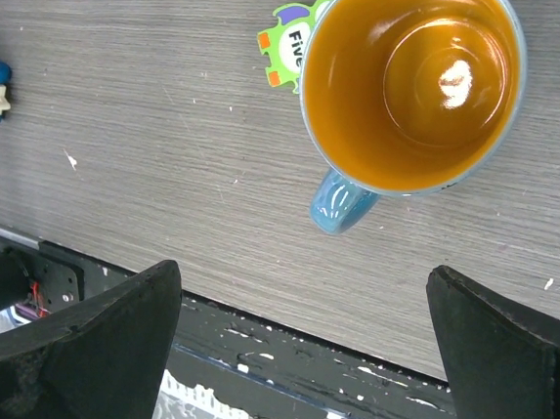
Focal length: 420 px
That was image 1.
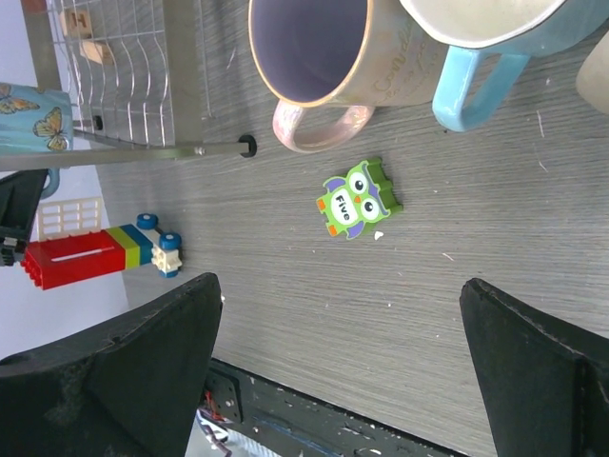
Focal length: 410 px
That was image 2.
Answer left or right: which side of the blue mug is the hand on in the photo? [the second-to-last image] left
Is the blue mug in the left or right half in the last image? right
